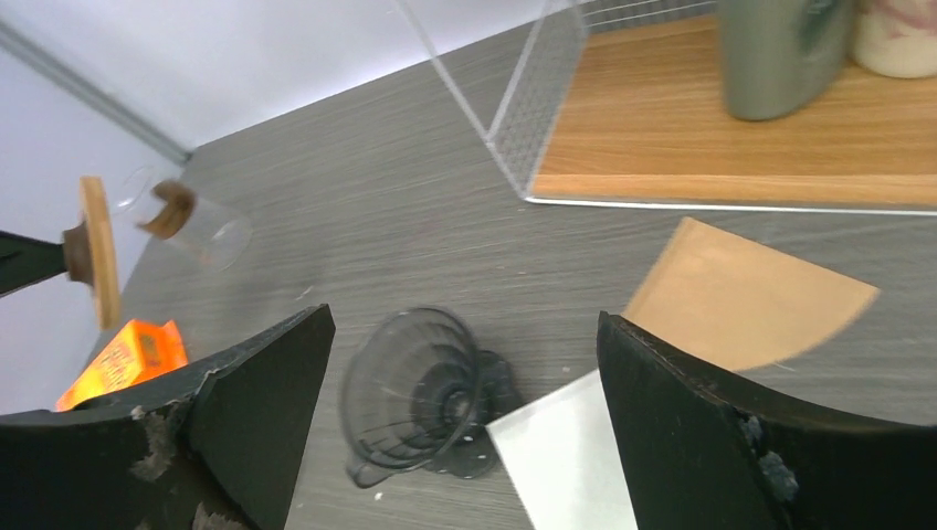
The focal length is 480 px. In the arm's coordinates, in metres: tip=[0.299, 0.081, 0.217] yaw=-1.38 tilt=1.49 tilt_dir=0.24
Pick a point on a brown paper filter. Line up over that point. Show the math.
Brown paper filter: pixel (743, 304)
Where the gripper would land: (624, 451)
Offset right in the picture: about 0.090 m
Offset up in the picture: about 0.078 m
Picture right, in the arm's axes = (cos(yaw), sin(yaw)) = (cos(-1.38), sin(-1.38)) = (0.190, -0.982)
Picture up, in the arm's axes = (-sin(yaw), cos(yaw)) = (0.982, 0.190)
Move = offset right * picture right + offset up * picture up = 0.090 * (0.190, -0.982) + 0.078 * (0.982, 0.190) = (0.094, -0.074) m
Goal = tip + move = (0.299, 0.081) + (0.094, -0.074) = (0.393, 0.007) m
Length of the move = sqrt(0.094^2 + (-0.074)^2) = 0.120 m
Lined up to begin with (within 0.02 m)? 0.120 >= 0.02, so no
